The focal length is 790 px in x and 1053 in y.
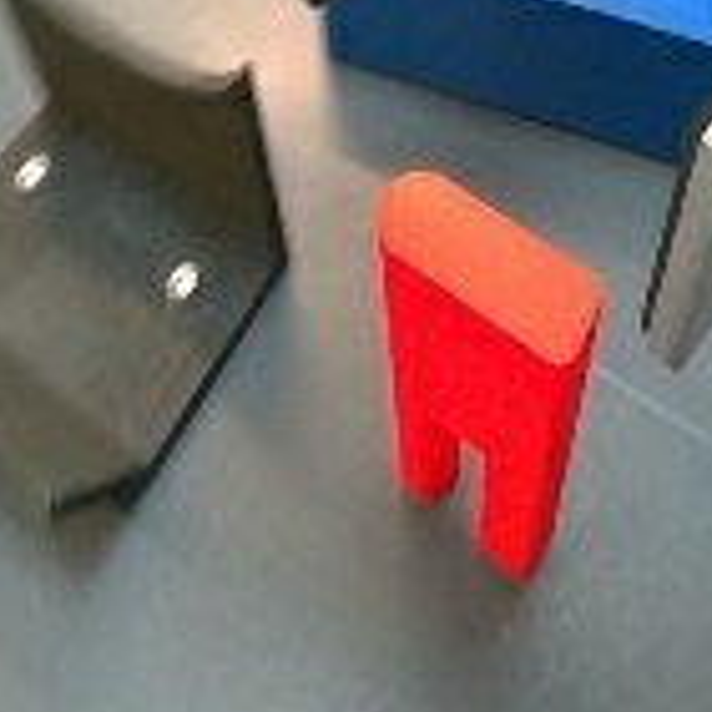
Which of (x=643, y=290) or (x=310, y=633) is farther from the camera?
(x=643, y=290)

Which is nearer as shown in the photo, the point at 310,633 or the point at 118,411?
the point at 310,633

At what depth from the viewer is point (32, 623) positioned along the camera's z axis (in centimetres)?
25.7

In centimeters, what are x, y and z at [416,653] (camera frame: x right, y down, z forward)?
(1.9, 6.6, 24.0)

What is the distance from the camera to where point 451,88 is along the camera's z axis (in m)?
0.321

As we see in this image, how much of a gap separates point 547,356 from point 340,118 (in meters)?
0.187

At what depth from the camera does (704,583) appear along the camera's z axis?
237 mm

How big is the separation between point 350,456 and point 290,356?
0.037 m

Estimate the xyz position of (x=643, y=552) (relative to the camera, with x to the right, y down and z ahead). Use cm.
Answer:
(9.1, 4.7, 24.3)

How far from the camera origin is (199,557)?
259 mm

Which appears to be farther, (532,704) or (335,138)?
(335,138)

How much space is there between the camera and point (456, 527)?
0.831 feet

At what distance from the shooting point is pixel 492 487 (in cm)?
21.5

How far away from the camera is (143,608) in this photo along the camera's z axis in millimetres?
255

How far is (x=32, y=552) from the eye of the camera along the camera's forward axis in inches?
10.47

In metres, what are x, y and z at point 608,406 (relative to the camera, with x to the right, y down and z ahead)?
(0.086, 0.013, 0.263)

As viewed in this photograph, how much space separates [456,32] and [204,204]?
0.109 m

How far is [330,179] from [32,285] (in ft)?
0.367

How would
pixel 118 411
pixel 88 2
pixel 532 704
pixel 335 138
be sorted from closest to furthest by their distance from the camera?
pixel 532 704 → pixel 118 411 → pixel 335 138 → pixel 88 2

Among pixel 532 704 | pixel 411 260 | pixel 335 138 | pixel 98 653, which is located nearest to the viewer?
pixel 411 260

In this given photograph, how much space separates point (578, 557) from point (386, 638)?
6.2cm

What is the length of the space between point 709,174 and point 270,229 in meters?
0.193

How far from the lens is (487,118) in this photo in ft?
1.042
